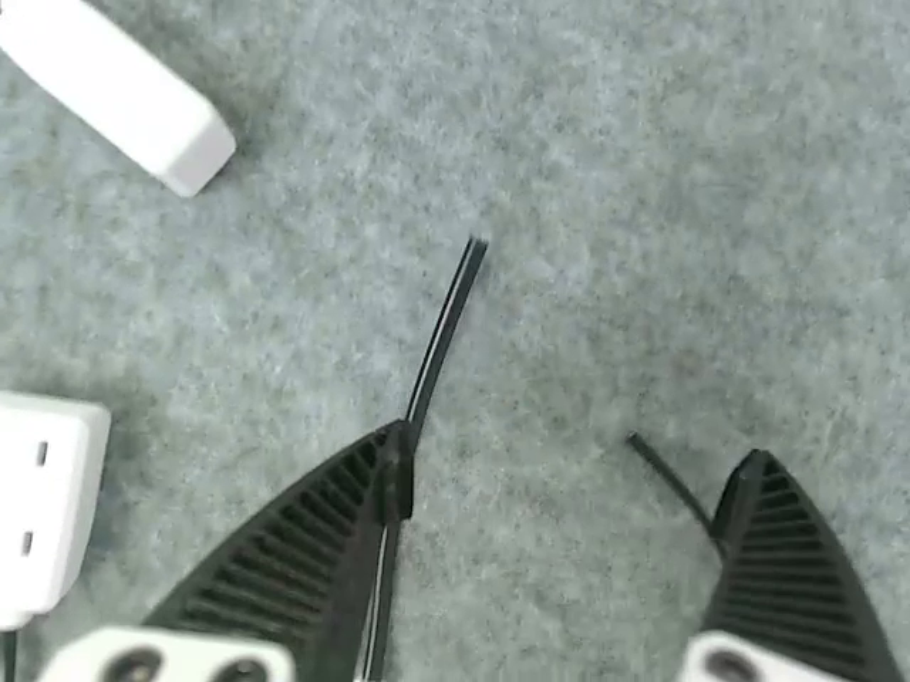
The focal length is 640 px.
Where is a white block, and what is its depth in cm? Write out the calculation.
Position in the image: (121, 93)
Edge pixels: (83, 119), (141, 46)
Size in the image = √((141 - 83)² + (119 - 46)²) = 93 px
Physical size ≈ 2.1 cm
Distance = focal length · physical size / size in the image = 640 · 2.1 / 93 = 14.5 cm
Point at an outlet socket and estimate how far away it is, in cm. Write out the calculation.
Position in the image: (36, 498)
Edge pixels: (55, 398), (55, 605)
Size in the image = 605 - 398 = 207 px
Physical size ≈ 5.1 cm
Distance = focal length · physical size / size in the image = 640 · 5.1 / 207 = 15.8 cm
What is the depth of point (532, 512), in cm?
19.2
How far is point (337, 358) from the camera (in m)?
0.18
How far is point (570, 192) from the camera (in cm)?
19.4
